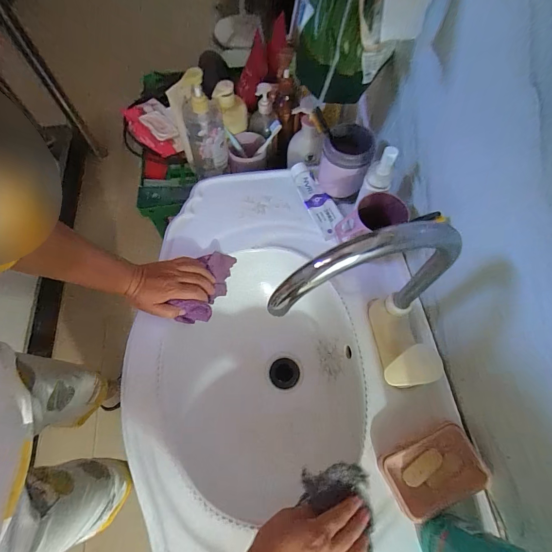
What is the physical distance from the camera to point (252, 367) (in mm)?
606

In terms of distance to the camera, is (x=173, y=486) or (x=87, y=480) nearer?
(x=173, y=486)

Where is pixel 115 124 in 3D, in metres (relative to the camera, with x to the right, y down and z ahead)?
(-0.702, -0.664, 1.357)

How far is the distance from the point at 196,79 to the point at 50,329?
1.078 meters

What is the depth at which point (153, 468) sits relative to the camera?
41.8 cm

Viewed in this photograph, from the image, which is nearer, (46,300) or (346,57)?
(346,57)

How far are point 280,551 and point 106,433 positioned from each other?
0.952 metres

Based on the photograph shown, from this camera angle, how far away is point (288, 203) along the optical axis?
2.014ft

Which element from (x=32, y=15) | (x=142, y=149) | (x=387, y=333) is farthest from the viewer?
(x=32, y=15)

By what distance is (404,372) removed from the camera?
394 millimetres

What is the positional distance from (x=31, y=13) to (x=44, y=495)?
1.444 metres

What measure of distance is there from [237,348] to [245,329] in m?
0.040

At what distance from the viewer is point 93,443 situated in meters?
1.022

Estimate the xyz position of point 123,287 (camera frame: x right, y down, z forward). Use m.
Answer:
(-0.227, 0.018, 0.463)

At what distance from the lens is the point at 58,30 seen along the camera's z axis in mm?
1128

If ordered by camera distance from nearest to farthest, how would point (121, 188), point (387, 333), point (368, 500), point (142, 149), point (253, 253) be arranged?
1. point (368, 500)
2. point (387, 333)
3. point (253, 253)
4. point (142, 149)
5. point (121, 188)

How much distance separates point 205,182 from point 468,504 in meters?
0.656

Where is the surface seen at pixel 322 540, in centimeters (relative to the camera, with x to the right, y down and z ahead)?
(5.1, 29.3, 34.4)

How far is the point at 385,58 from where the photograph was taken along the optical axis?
1.476ft

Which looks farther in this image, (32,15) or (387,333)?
(32,15)

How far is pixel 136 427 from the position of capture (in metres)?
0.439

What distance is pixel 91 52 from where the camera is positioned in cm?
117.3

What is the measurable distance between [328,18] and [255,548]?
2.148 ft
